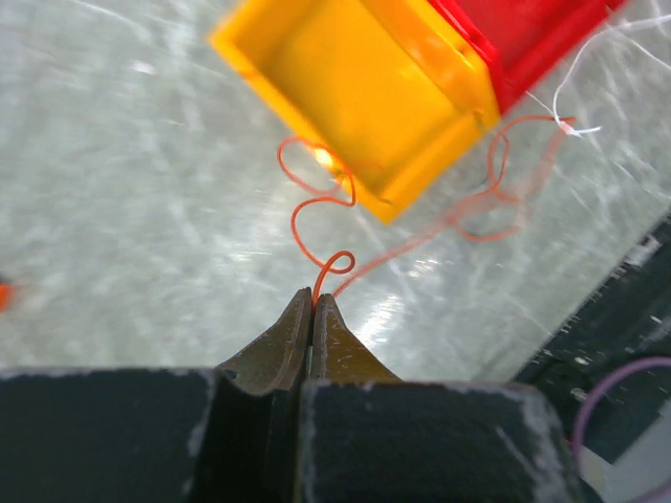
The surface at [588, 217] is how far from the surface at [654, 217], in meters? 0.06 m.
Is it more than 0.2 m from the camera to the surface at [124, 206]? Answer yes or no. Yes.
distance from camera to the surface at [96, 88], in meters? 0.36 m.
Which is farther out, the surface at [88, 194] or the surface at [398, 201]? The surface at [88, 194].
I'd like the distance from the camera to the surface at [654, 217]. I need it in meters. 0.35 m.
Along the viewing direction, how far away is the surface at [650, 93], in meters? 0.33 m.
What depth does the camera see the surface at [588, 217] at, in meters? 0.35 m.
Estimate the real-world distance between the surface at [96, 88] and the surface at [88, 194]. I need it in meters. 0.09 m.
